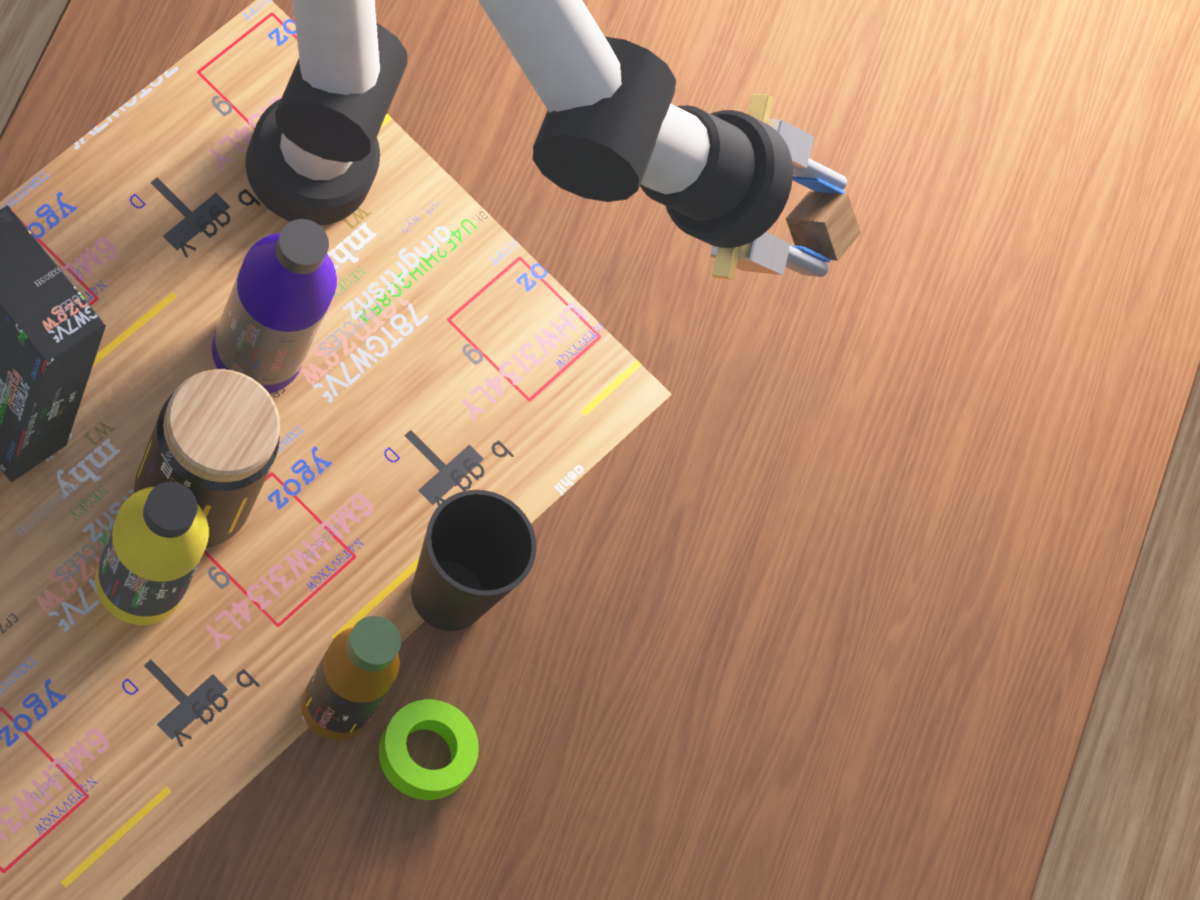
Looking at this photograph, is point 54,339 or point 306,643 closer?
point 54,339

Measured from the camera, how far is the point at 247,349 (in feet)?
7.63

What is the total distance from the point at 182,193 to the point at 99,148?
60mm

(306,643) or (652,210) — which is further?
(652,210)

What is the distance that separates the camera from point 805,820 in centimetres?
236.2

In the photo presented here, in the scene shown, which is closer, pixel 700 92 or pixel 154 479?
pixel 154 479

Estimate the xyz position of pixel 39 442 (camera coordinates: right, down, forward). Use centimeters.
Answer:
(-33.7, -0.5, 228.1)

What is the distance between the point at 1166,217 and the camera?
2.60 meters

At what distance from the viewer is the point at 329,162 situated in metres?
2.38

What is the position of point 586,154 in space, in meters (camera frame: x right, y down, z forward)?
(-0.007, -0.163, 2.090)

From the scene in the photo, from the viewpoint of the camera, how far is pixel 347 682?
7.291 ft

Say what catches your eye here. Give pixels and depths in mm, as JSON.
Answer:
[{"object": "cup", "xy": [471, 558], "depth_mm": 2354}]

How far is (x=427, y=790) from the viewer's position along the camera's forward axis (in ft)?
7.50

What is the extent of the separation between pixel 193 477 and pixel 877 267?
535 millimetres

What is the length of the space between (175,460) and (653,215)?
42.2cm

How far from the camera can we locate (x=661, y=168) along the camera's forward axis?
84.15 inches

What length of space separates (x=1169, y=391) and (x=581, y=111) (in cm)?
62.4

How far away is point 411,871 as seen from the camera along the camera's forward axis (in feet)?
7.49
